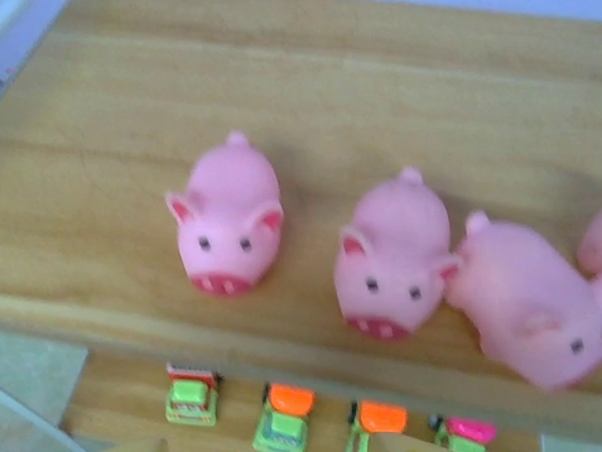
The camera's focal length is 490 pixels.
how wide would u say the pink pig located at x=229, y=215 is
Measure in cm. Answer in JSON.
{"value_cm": 3.9}
